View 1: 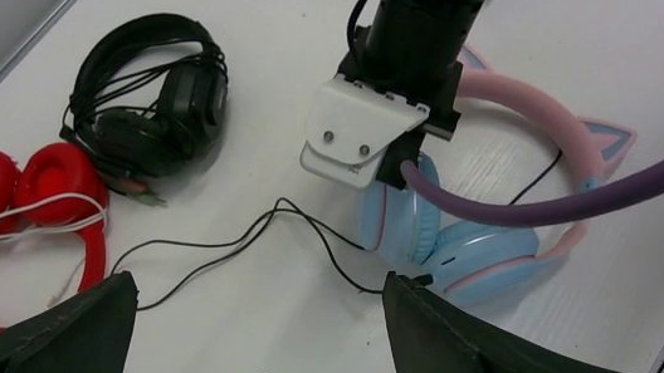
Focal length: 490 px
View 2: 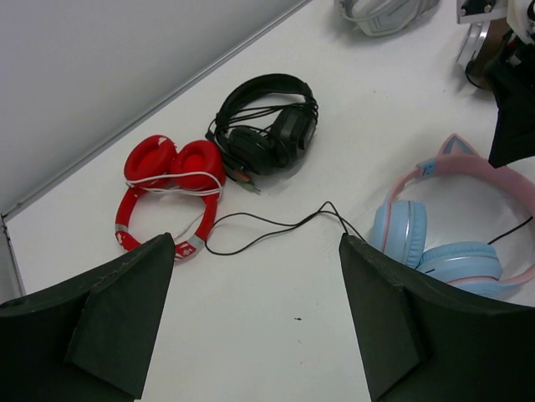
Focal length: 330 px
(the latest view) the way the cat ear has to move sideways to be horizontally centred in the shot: left.
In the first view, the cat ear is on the right.
